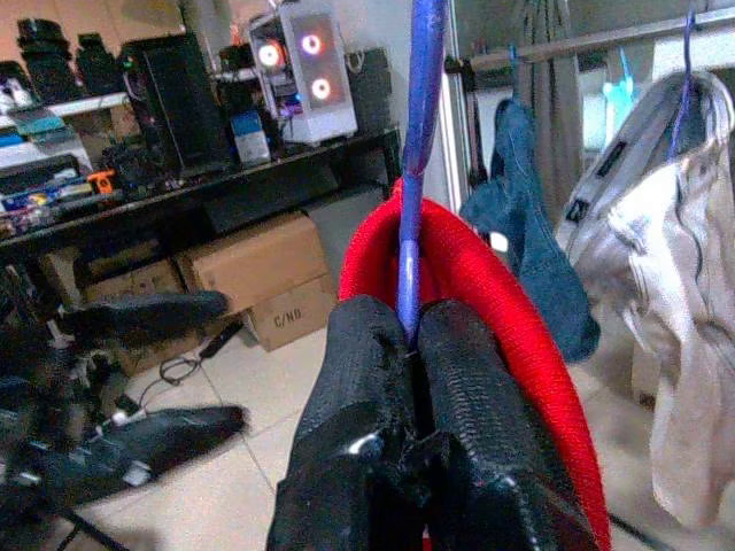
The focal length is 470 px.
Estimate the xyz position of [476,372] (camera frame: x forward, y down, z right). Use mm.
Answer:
(68, 15, 16)

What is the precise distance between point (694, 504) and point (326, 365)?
70.0 centimetres

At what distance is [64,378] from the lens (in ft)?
0.677

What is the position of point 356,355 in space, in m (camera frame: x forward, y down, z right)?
(0.071, 0.013, -0.002)

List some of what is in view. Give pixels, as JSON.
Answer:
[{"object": "black desk", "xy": [231, 188]}]

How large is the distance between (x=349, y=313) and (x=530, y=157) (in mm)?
645

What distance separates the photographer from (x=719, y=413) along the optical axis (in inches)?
20.50

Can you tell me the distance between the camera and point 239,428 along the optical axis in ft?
0.588

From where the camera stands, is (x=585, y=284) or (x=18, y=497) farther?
(x=585, y=284)

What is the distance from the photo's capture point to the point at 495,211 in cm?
65.0

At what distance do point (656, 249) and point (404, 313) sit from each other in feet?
1.549

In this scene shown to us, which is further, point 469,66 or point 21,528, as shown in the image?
point 469,66

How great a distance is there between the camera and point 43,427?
0.181m

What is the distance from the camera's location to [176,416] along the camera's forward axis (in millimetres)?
169

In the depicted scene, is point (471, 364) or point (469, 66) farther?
point (469, 66)

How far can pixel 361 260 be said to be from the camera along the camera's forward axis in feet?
0.356

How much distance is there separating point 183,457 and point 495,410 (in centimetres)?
14.3

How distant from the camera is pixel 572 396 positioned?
0.255ft
